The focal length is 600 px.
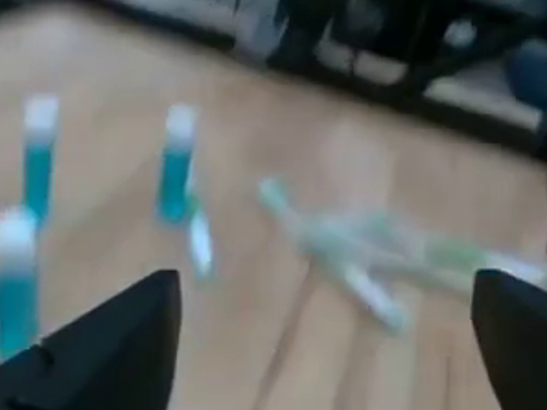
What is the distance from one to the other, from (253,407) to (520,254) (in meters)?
0.334

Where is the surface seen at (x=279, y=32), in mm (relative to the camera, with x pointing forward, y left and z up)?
(864, -8, 253)

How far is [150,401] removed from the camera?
0.292 ft

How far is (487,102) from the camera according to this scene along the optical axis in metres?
0.865

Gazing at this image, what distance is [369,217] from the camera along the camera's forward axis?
0.572 metres

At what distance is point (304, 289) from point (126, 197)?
6.88 inches

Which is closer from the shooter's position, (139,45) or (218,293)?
(218,293)

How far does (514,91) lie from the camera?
2.006 meters

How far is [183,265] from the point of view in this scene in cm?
46.6

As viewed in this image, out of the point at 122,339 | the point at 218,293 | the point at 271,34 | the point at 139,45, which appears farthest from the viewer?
the point at 271,34

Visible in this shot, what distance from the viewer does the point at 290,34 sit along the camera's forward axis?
31.33 inches

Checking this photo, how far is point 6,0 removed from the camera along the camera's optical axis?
77.2cm

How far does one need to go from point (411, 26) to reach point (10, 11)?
0.881 m

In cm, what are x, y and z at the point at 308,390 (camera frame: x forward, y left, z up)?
(39.5, -2.3, -12.2)

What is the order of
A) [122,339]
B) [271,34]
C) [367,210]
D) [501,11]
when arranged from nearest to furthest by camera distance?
[122,339], [367,210], [271,34], [501,11]

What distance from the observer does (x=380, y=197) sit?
1.992 feet

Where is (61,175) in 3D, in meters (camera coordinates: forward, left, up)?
(0.524, 0.187, 0.026)

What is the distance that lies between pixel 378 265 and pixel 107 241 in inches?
8.92

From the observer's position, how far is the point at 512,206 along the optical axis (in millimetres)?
653

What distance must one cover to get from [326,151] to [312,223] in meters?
0.144

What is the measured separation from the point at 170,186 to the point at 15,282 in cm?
17.9

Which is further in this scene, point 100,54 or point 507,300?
point 100,54

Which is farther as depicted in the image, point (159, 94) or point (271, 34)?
point (271, 34)
